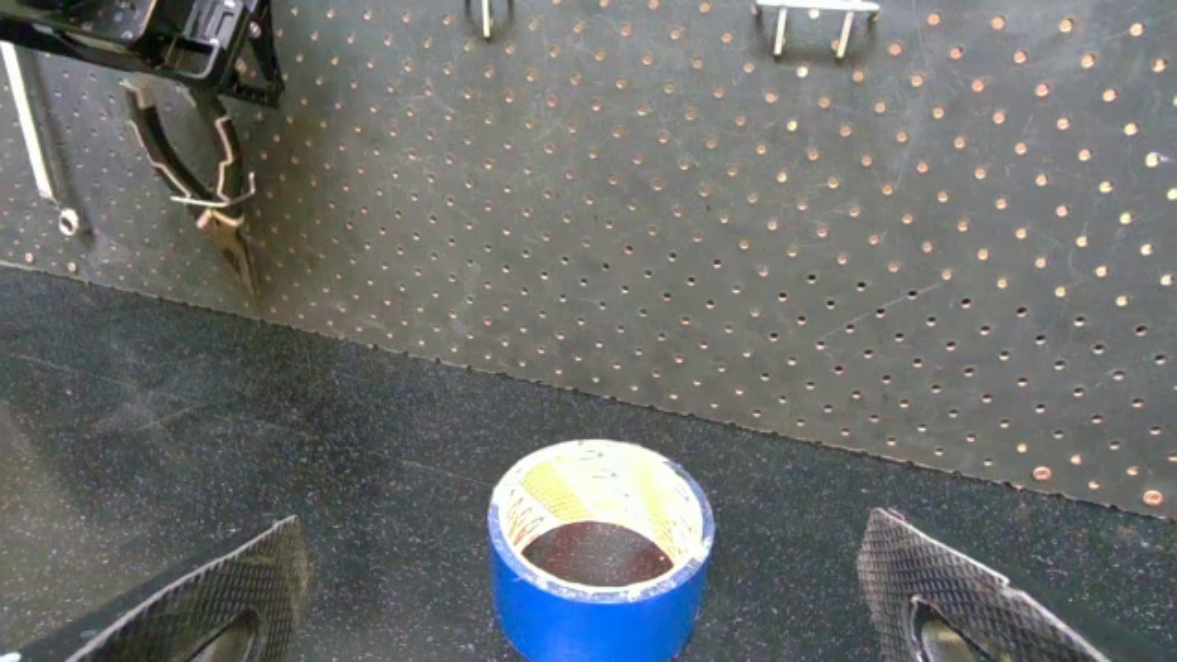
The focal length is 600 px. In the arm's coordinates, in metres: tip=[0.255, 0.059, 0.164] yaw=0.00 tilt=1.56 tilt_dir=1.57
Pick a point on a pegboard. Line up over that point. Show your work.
Pegboard: at (799, 245)
Going straight down, the gripper lands: below the picture
Error right in the picture ≈ 0.112 m
Error up in the picture ≈ 0.238 m
Picture right, in the arm's axes = (cos(yaw), sin(yaw)) = (cos(0.00), sin(0.00)) = (1.000, 0.000)
Picture up, in the arm's axes = (-sin(yaw), cos(yaw)) = (0.000, 1.000)
Move = error right · picture right + error up · picture up = 0.112 · (1.000, 0.000) + 0.238 · (0.000, 1.000) = (0.112, 0.238) m
Target = tip + move = (0.255, 0.059) + (0.112, 0.238) = (0.367, 0.297) m
Length of the move = √(0.112² + 0.238²) = 0.263 m
Lined up to begin with (within 0.02 m)? 0.263 ≥ 0.02, so no
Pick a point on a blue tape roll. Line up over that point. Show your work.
Blue tape roll: at (571, 622)
Going straight down, the gripper lands: below the picture
Error right in the picture ≈ -0.001 m
Error up in the picture ≈ 0.065 m
Picture right, in the arm's axes = (cos(yaw), sin(yaw)) = (cos(0.00), sin(0.00)) = (1.000, 0.000)
Picture up, in the arm's axes = (-sin(yaw), cos(yaw)) = (0.000, 1.000)
Move = error right · picture right + error up · picture up = -0.001 · (1.000, 0.000) + 0.065 · (0.000, 1.000) = (-0.001, 0.065) m
Target = tip + move = (0.255, 0.059) + (-0.001, 0.065) = (0.254, 0.124) m
Length of the move = √((-0.001)² + 0.065²) = 0.065 m
Lined up to begin with (within 0.02 m)? 0.065 ≥ 0.02, so no
